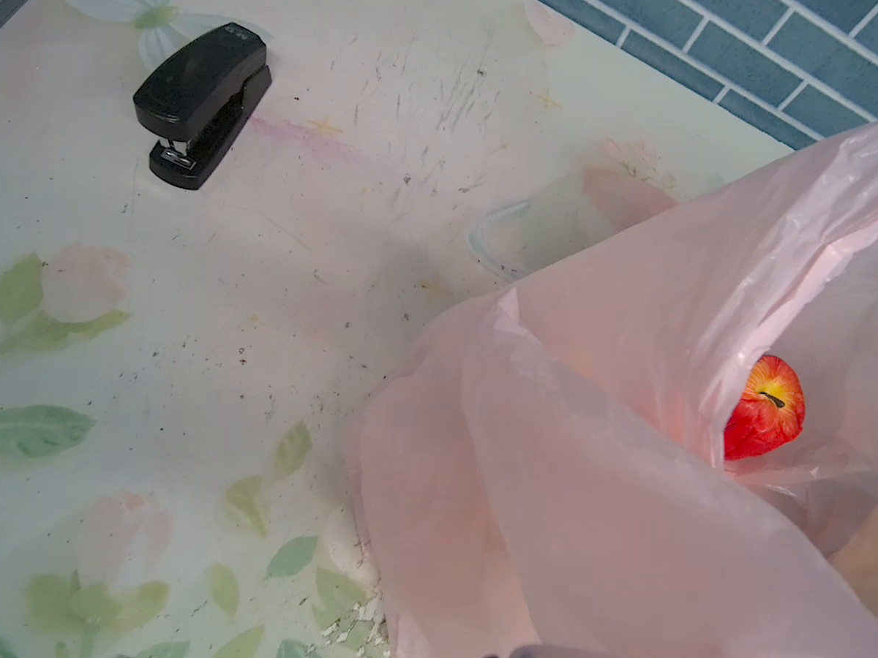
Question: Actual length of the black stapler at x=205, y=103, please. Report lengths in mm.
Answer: 104 mm

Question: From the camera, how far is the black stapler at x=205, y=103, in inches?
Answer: 11.2 in

